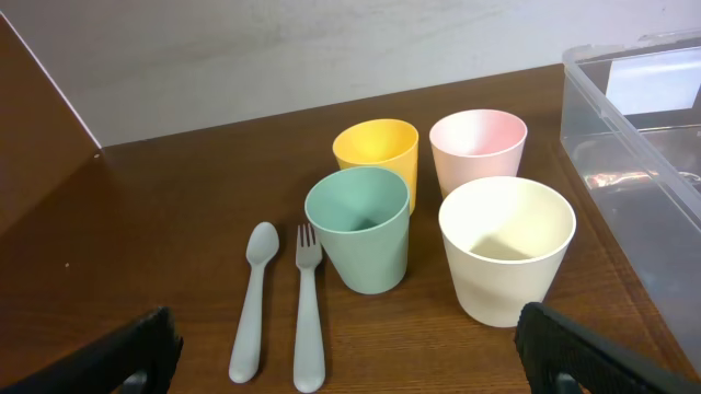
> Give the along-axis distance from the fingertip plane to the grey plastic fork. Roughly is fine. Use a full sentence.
Projected onto the approach axis, the distance from the fingertips to the grey plastic fork comes to 10 cm.
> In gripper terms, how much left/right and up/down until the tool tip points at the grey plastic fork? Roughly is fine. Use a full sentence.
The sideways and vertical offset from the gripper's axis to the grey plastic fork is 3 cm to the left and 14 cm down.
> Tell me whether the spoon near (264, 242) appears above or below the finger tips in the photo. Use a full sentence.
The spoon near (264, 242) appears above the finger tips in the photo.
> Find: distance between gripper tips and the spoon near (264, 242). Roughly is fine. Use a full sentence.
Measured from the fingertips, the spoon near (264, 242) is 28 cm away.
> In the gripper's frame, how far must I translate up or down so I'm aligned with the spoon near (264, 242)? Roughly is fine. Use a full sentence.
The up/down move of the end effector in its own frame that lines it up with the spoon near (264, 242) is 13 cm down.
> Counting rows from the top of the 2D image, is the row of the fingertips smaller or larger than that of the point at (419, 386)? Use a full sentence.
The row number is smaller for the fingertips.
